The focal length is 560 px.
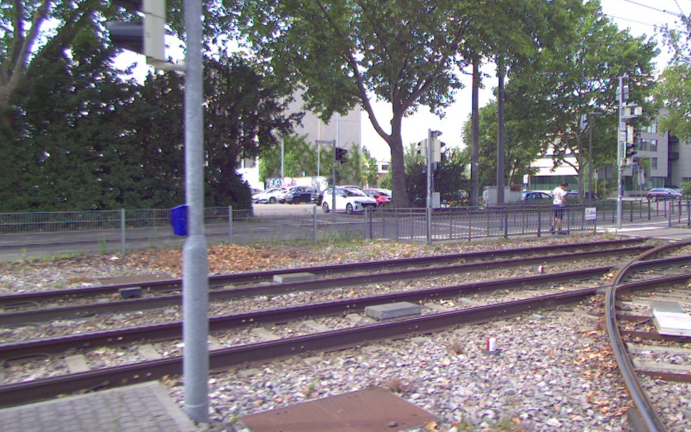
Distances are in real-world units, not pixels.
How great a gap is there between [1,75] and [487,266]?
61.3ft

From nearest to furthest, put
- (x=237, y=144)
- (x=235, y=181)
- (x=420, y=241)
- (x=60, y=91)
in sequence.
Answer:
1. (x=420, y=241)
2. (x=60, y=91)
3. (x=235, y=181)
4. (x=237, y=144)

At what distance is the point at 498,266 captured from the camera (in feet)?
35.7

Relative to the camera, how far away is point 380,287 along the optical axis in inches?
324

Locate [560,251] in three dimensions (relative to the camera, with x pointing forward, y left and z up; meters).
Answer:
(12.90, -5.10, -0.80)

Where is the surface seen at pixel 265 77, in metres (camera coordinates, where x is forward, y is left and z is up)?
(28.63, 3.97, 6.72)

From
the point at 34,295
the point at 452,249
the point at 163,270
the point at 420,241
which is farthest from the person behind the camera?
the point at 420,241

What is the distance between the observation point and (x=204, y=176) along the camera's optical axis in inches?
946

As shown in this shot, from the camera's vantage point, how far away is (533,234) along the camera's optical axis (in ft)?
53.1

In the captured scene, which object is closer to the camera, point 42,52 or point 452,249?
point 452,249

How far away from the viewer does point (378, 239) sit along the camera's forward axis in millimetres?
15167

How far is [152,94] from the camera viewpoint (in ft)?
74.7

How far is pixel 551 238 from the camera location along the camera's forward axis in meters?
14.9

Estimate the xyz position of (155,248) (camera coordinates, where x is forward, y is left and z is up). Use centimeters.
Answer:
(1329, 426, -70)

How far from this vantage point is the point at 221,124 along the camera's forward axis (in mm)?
24088

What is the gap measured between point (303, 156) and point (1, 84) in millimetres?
51021

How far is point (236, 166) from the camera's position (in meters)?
24.9

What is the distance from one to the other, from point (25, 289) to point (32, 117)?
12907 mm

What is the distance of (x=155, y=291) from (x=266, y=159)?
60.3 meters

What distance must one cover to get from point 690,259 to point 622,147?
9432 millimetres

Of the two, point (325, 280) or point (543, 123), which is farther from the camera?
point (543, 123)

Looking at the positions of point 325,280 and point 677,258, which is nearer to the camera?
point 325,280

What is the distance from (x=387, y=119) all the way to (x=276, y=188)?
998 inches
